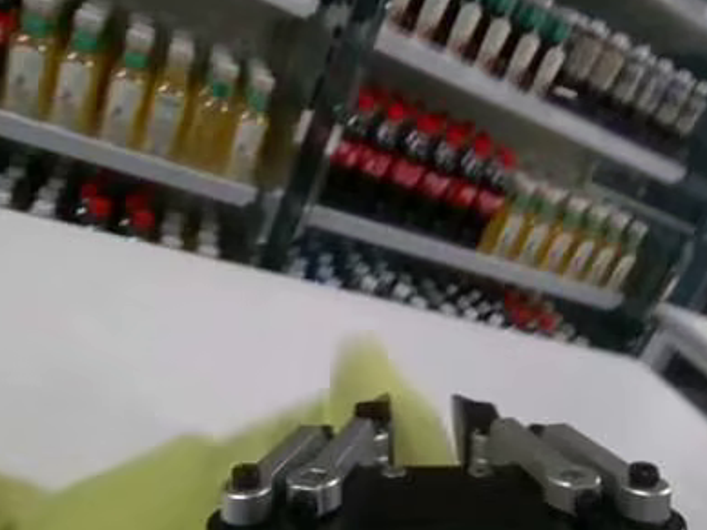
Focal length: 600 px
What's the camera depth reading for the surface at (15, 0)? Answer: 941 millimetres
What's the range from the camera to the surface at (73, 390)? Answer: 387 millimetres
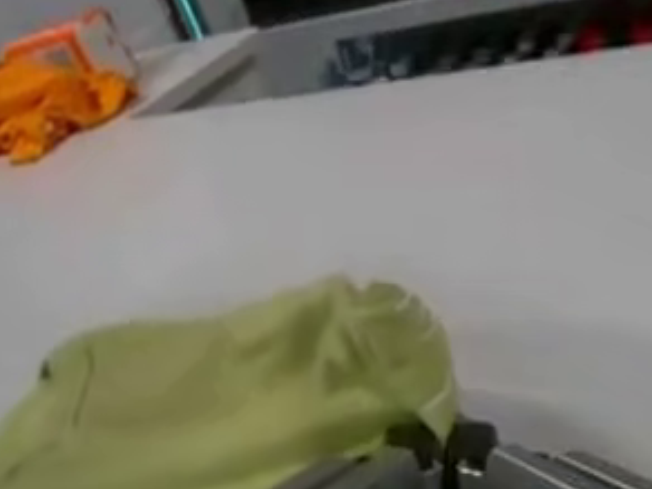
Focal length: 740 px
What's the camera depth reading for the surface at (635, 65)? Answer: 476 millimetres
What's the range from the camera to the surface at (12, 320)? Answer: 509 millimetres
